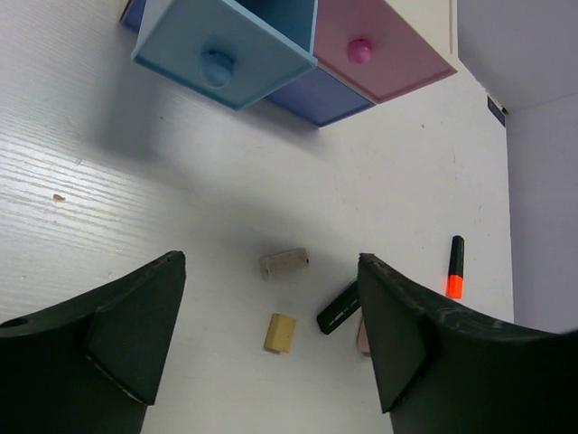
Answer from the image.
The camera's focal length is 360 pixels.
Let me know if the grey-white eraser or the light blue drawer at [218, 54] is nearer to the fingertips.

the light blue drawer

